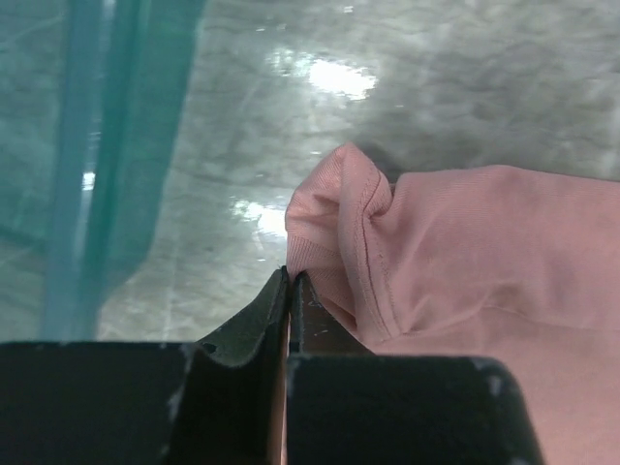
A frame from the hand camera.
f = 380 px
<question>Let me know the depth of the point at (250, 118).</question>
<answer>0.161 metres</answer>
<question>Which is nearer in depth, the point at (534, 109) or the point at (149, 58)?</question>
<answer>the point at (534, 109)</answer>
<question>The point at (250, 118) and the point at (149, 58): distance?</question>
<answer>0.051 metres</answer>
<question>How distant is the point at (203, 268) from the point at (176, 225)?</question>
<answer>0.025 metres</answer>
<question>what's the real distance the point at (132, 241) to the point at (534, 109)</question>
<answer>0.188 metres</answer>
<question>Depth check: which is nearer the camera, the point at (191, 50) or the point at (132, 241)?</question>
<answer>the point at (191, 50)</answer>
